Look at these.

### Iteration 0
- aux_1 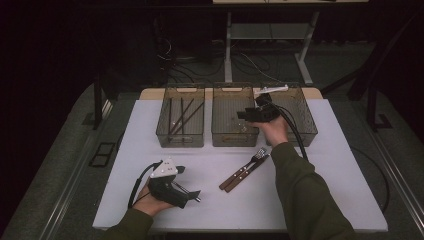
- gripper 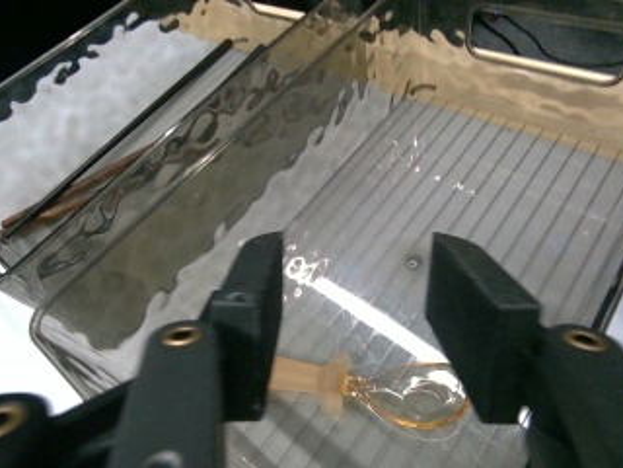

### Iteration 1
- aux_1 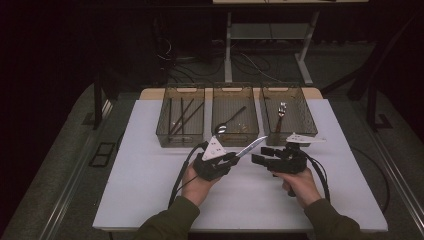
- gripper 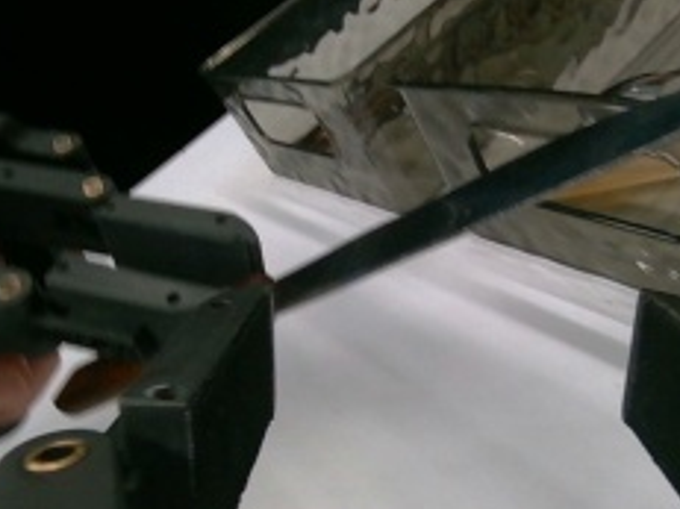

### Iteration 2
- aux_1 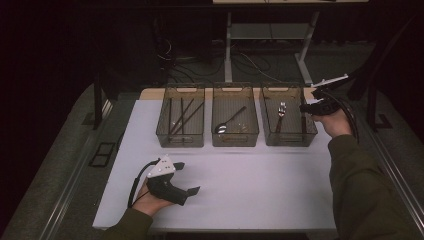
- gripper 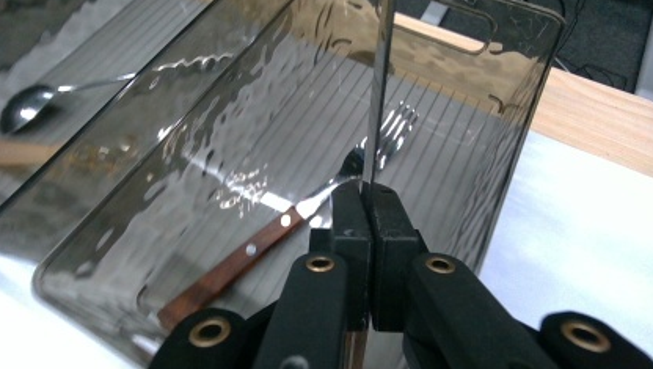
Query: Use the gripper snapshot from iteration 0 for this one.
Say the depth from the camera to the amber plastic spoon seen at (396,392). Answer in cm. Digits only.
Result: 17.9
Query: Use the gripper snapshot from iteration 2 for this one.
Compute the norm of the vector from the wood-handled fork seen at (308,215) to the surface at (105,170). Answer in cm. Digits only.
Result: 11.7
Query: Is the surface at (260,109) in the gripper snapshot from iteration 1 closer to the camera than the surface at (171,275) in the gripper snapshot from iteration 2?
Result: no
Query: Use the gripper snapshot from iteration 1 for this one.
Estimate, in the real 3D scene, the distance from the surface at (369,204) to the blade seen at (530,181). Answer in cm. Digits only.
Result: 22.3
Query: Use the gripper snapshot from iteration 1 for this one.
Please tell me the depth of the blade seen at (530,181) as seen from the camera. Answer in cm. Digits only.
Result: 11.0
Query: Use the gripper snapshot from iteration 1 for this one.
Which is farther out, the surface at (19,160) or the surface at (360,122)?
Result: surface at (360,122)
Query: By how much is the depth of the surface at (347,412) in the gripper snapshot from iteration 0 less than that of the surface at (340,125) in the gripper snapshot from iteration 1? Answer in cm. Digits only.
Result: 10.5
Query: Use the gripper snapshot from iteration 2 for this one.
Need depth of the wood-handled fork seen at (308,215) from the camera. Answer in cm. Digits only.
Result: 21.5
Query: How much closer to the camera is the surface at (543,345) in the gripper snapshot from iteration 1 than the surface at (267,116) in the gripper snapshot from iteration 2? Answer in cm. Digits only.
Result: 3.6
